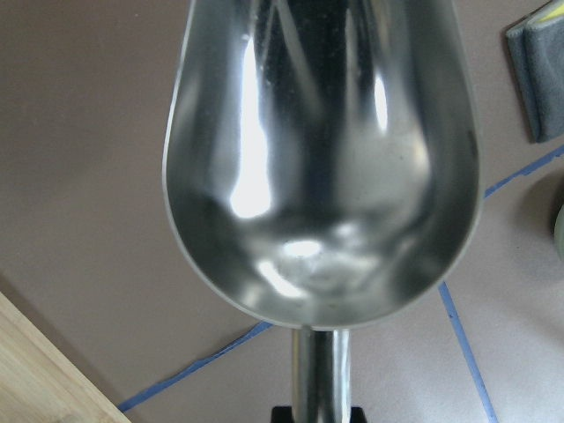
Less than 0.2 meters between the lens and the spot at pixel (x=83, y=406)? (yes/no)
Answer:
No
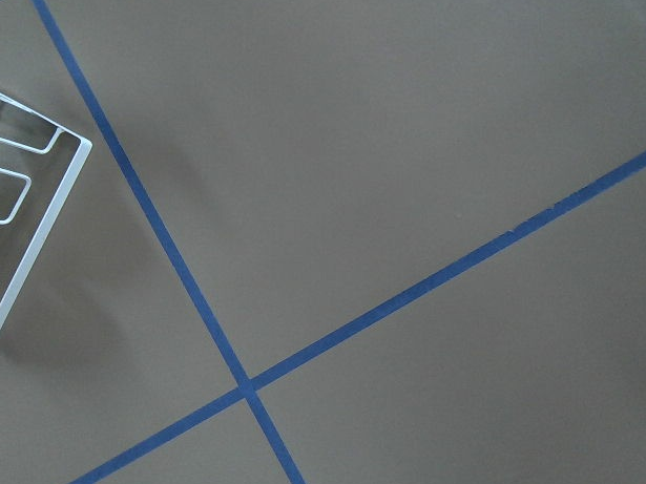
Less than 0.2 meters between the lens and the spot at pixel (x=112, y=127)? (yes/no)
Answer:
No
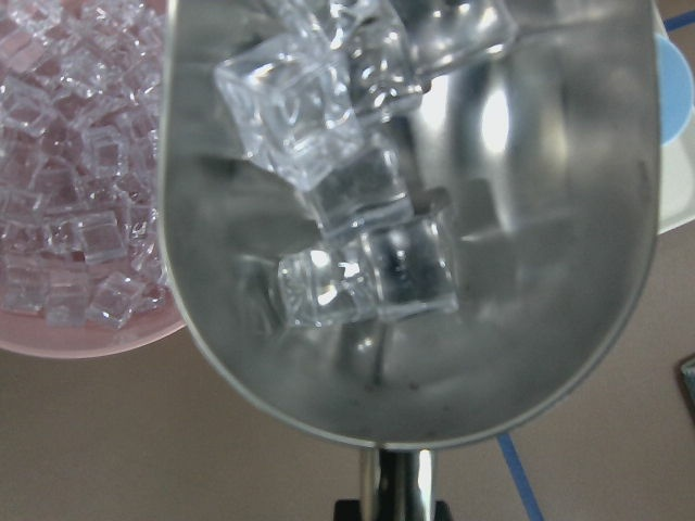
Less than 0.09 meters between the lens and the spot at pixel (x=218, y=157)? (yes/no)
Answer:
No
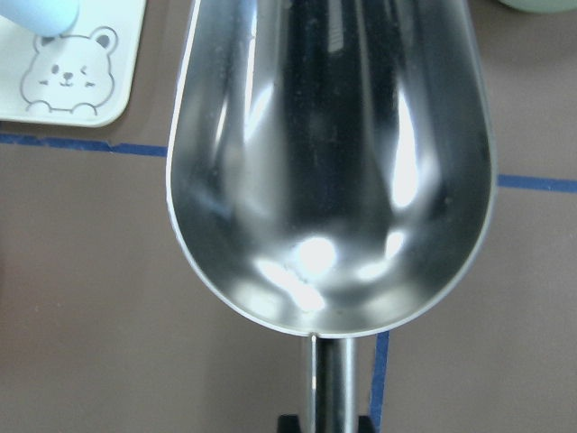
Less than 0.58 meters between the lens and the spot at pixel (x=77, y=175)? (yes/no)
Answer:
Yes
